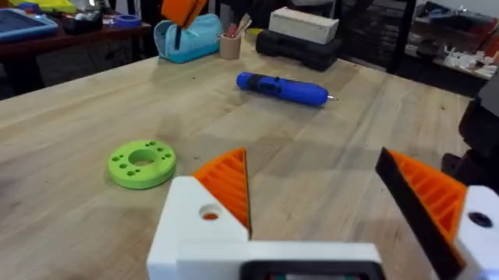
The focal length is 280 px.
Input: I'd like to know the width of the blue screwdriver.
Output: ~45 mm
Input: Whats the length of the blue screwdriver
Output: ~207 mm
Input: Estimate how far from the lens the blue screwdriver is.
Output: ~613 mm
